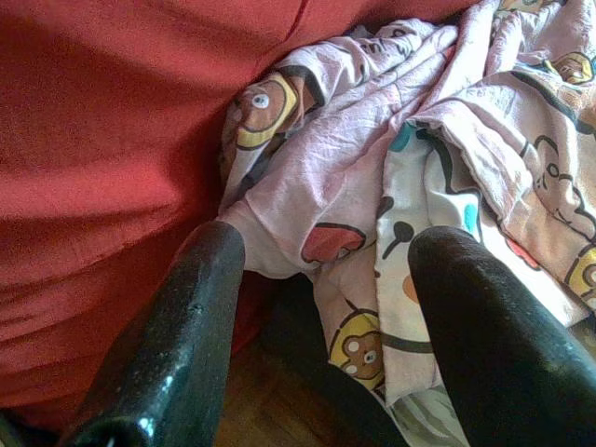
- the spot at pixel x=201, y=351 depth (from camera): 62 mm
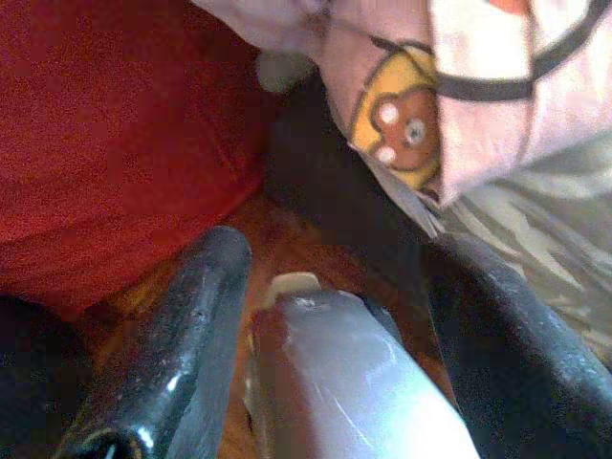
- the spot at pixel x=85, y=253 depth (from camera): 387 mm
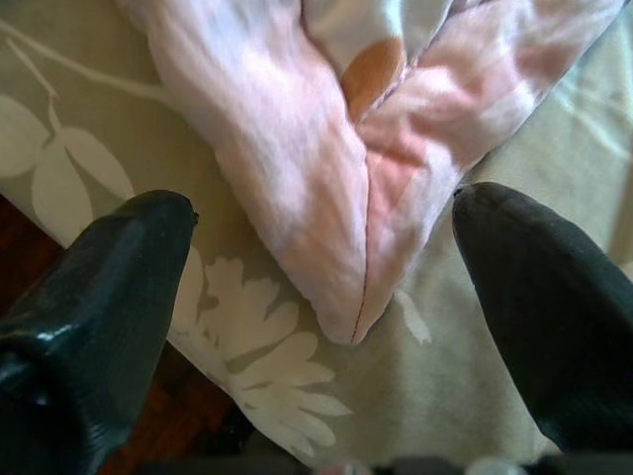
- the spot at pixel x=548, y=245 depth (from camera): 67 mm
